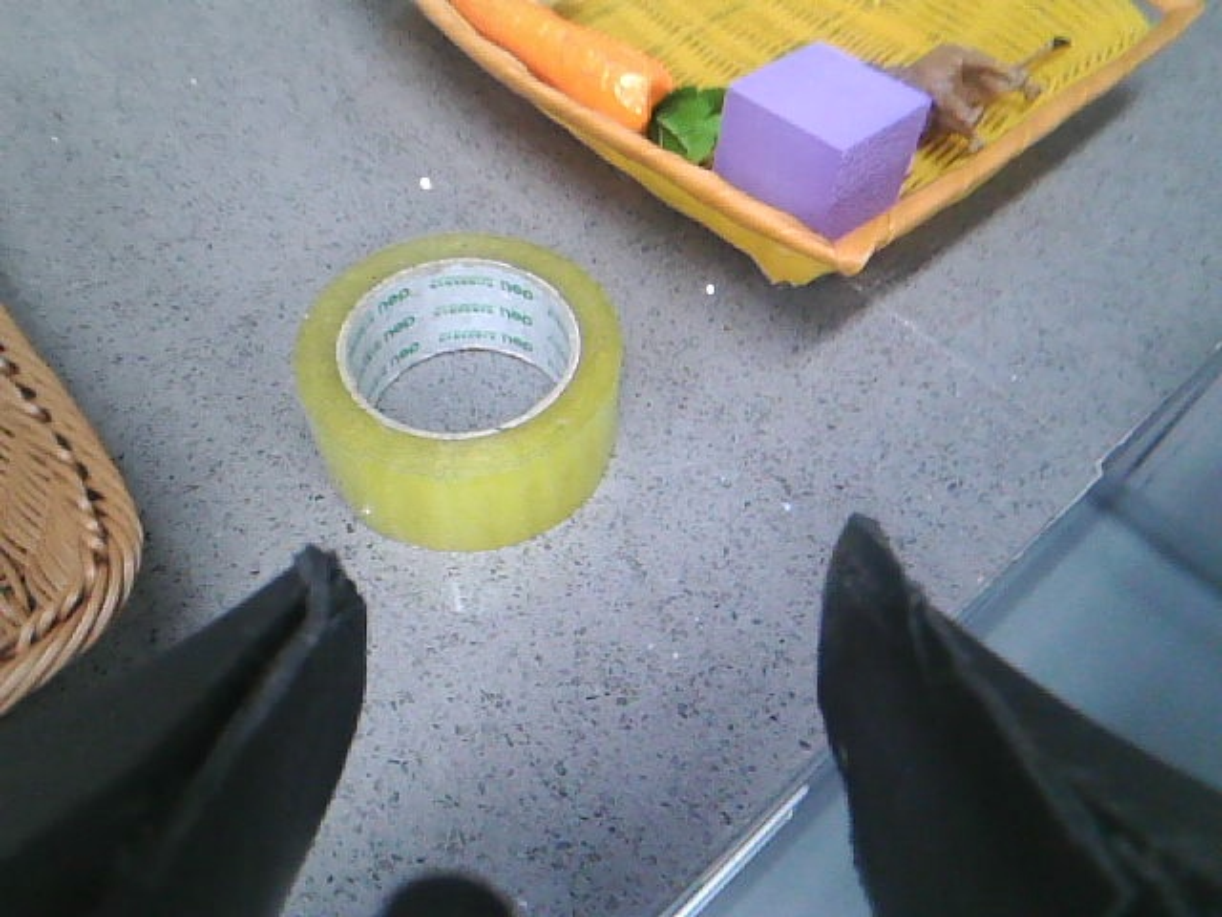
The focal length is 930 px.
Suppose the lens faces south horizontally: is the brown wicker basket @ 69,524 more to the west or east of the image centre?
East.
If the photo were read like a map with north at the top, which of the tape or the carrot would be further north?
The carrot.
